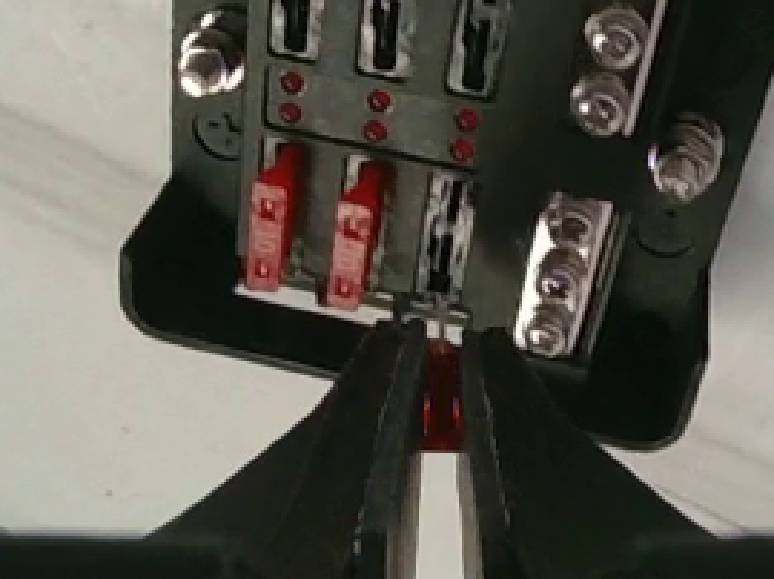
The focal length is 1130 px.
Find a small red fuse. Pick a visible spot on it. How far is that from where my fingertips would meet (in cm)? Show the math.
Where the fingertips would meet: at (418, 345), depth ≈ 14.9 cm
Small red fuse: at (359, 207), depth ≈ 16.1 cm
Ahead = object depth - fingertip depth = 16.1 - 14.9 = 1.2 cm
Right of the fingertips ≈ -0.9 cm
Down from the fingertips ≈ -1.8 cm
Distance = sqrt(ahead^2 + right^2 + down^2) = sqrt(1.2^2 + (-0.9)^2 + (-1.8)^2) = 2.3 cm
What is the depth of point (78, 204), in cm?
21.5
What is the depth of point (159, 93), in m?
0.197
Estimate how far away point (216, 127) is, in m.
0.182
